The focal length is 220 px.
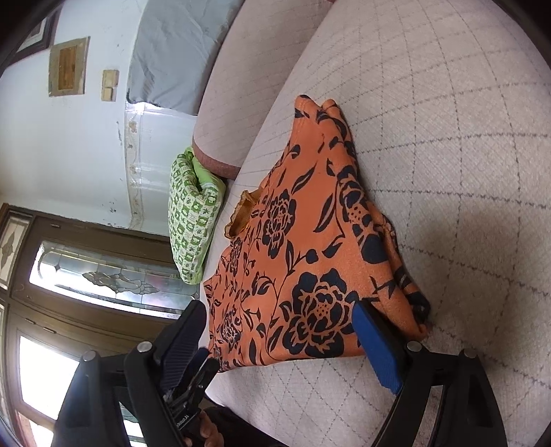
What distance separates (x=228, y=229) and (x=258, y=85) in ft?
1.265

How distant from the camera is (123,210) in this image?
131.2 centimetres

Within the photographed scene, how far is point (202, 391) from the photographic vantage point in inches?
8.09

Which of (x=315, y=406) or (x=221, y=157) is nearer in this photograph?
(x=315, y=406)

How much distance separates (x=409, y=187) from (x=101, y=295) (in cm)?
164.1

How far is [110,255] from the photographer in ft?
3.928

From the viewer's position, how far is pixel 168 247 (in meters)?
1.422

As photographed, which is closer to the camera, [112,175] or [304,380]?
[304,380]

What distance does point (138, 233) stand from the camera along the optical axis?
53.80 inches

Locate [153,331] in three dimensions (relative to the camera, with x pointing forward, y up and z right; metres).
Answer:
(1.075, -0.656, -0.765)

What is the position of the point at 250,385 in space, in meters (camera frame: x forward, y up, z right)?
(0.260, -0.242, -0.040)

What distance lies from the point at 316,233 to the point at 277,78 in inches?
19.11

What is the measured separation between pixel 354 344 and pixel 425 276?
57 mm

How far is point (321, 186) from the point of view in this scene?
0.168m

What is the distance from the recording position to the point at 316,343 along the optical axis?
0.131 metres

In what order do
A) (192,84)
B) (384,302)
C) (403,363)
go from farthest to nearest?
(192,84), (384,302), (403,363)

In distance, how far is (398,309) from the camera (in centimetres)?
8.4

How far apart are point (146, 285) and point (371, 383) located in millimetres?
1500

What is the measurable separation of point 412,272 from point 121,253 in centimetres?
163.9

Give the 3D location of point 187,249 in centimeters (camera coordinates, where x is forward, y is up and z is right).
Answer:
(83.7, -10.5, -36.1)

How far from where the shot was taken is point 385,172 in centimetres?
13.0

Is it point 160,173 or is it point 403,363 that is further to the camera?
point 160,173

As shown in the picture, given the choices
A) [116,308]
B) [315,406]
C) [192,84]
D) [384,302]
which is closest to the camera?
[384,302]
